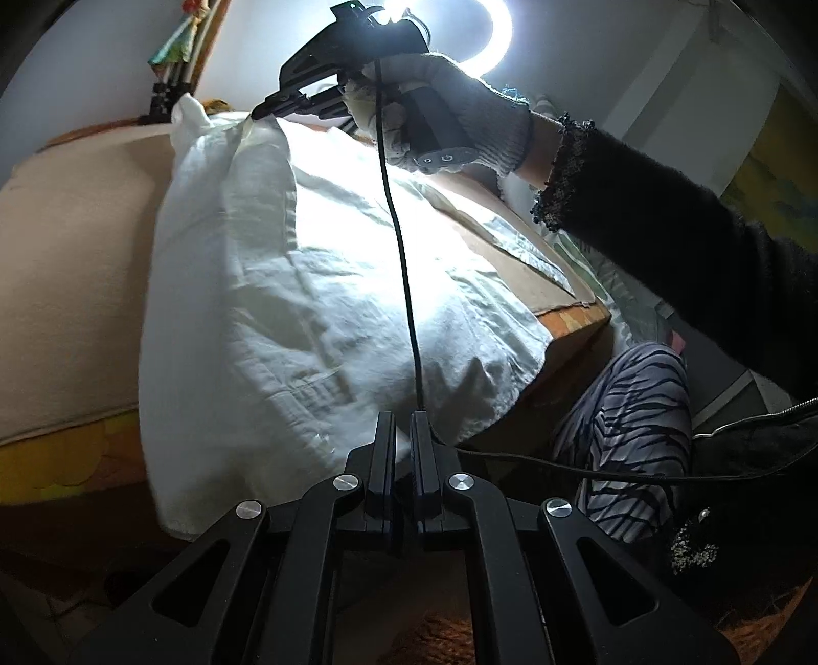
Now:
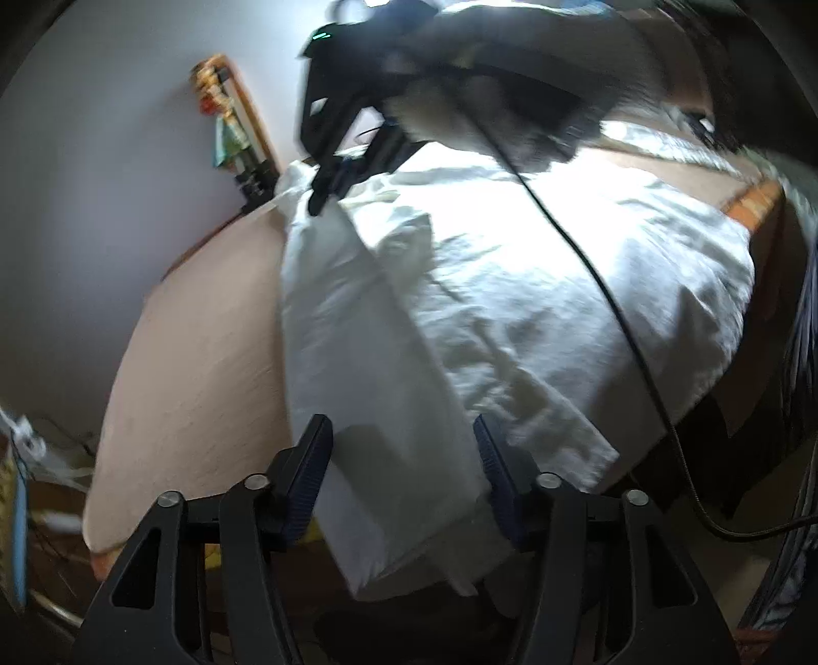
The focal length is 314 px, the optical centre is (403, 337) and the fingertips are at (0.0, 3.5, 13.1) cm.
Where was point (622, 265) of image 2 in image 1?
[435, 326]
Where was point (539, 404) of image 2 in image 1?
[351, 398]
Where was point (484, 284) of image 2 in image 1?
[327, 299]
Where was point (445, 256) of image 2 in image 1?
[303, 259]
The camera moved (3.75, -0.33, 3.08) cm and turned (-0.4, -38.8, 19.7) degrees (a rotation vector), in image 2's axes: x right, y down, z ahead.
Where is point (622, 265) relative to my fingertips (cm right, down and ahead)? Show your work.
Same point in image 1: (435, 326)
Lens distortion: too large to triangulate
Depth ≈ 14.1 cm
Right of the camera ≈ 12.3 cm
Down from the camera ≈ -4.0 cm
Offset = (right, down, depth) - fingertips = (12.3, -4.0, 14.1) - (0.0, 3.5, 13.1) = (12.3, -7.5, 1.0) cm
Would the fingertips close on that exact spot? no
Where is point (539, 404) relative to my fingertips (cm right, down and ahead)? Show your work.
Same point in image 1: (351, 398)
Lens distortion: too large to triangulate
Depth ≈ 11.2 cm
Right of the camera ≈ 5.3 cm
Down from the camera ≈ 2.6 cm
Offset = (right, down, depth) - fingertips = (5.3, 2.6, 11.2) - (0.0, 3.5, 13.1) = (5.3, -0.9, -1.9) cm
Would the fingertips close on that exact spot? no
